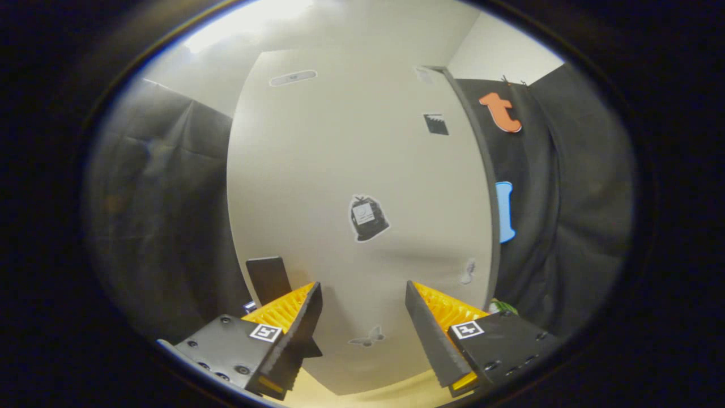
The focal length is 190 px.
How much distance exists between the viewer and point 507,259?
2.140ft

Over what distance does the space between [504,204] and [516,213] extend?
8.6 centimetres

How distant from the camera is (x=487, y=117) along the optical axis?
2.065 ft

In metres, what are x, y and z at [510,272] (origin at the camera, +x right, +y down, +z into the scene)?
(0.682, 0.334, 0.647)

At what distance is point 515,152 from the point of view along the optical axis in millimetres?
609

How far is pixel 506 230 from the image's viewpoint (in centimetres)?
64.0

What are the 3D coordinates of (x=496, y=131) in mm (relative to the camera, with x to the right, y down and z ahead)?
(595, -422, 626)

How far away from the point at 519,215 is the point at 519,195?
102 mm

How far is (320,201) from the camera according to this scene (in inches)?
5.73

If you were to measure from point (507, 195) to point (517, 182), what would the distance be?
9.7 centimetres

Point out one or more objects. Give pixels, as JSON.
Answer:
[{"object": "shoe cabinet door", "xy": [340, 187]}]

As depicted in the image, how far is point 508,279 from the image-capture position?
649 millimetres

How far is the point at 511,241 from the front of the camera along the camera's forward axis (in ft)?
2.119

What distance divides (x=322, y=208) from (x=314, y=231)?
0.072 feet

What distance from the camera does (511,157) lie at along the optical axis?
61.8 cm
